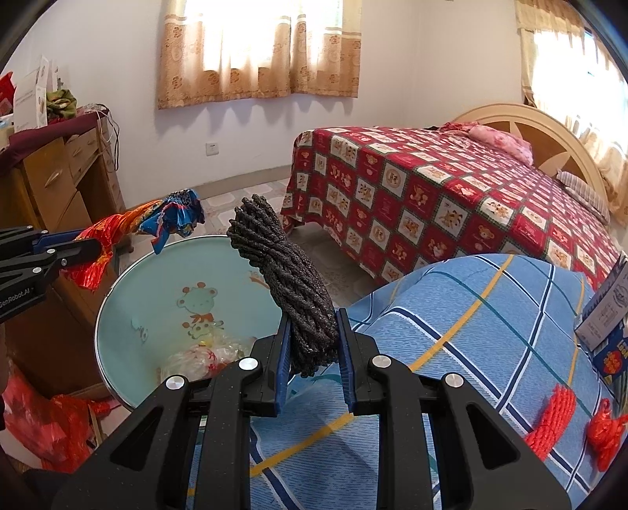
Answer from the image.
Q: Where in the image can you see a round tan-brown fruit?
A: I can't see the round tan-brown fruit here.
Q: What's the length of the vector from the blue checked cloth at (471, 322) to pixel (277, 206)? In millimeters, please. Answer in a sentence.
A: It comes to 1464 mm.
